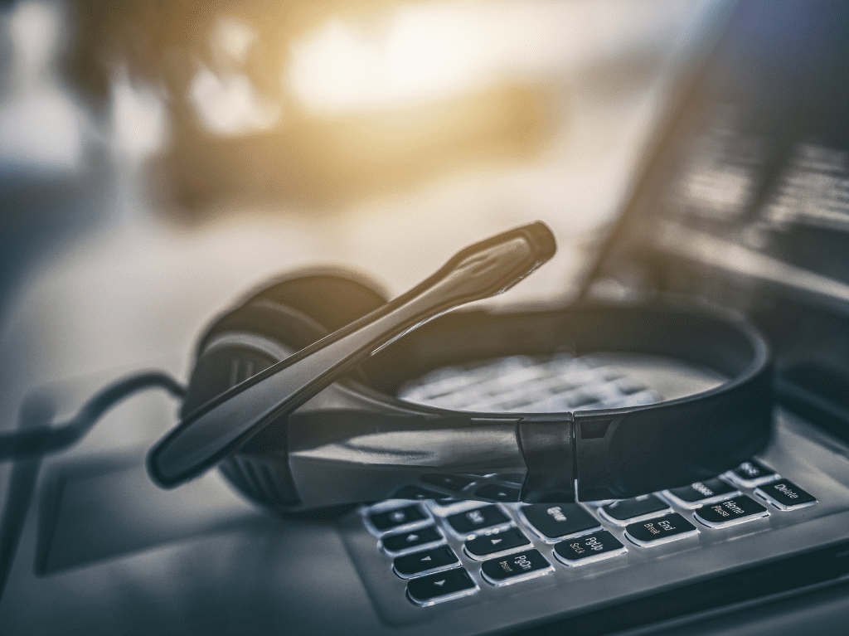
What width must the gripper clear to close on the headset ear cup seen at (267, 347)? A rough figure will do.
6 cm
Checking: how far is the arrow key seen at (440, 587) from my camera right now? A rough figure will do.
21 cm
